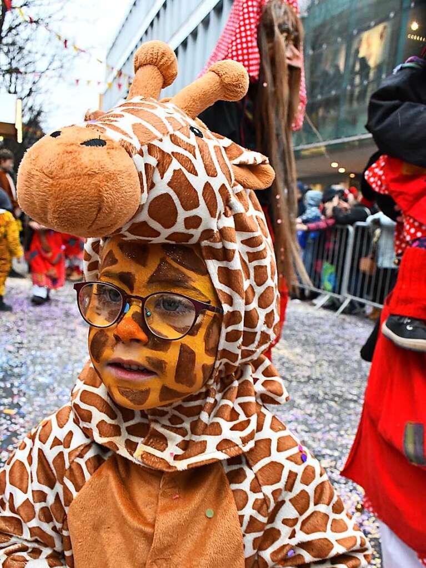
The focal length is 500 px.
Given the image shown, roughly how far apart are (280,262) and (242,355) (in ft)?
3.45

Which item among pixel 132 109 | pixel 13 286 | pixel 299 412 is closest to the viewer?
pixel 132 109

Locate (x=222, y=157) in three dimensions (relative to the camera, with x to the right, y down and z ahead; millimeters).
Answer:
(15, -184, 729)

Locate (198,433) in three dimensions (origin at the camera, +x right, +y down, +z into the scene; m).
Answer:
(-0.02, 0.25, 0.82)

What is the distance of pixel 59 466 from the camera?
865mm

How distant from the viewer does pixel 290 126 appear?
6.41 ft

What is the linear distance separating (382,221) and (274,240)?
3.57 meters

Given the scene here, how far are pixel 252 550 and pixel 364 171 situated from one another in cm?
127

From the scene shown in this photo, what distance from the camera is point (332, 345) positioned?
14.6 feet

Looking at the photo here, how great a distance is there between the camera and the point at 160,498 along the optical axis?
814mm

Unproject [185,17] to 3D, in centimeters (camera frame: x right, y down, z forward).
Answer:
(-14, -137, 257)

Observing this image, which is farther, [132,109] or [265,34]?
[265,34]

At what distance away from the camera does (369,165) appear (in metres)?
1.71

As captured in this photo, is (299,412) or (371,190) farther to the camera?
(299,412)

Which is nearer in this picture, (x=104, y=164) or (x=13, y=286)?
(x=104, y=164)

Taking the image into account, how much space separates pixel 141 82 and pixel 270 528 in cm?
78

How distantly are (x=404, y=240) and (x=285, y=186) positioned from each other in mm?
532

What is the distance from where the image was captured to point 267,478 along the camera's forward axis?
861 mm

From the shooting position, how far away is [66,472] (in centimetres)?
85

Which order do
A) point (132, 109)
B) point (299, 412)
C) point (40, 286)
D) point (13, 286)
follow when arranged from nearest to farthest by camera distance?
point (132, 109) → point (299, 412) → point (40, 286) → point (13, 286)

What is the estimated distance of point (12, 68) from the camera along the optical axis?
1313 mm

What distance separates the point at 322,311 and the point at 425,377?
4.94 m

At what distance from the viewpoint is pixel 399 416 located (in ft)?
4.39
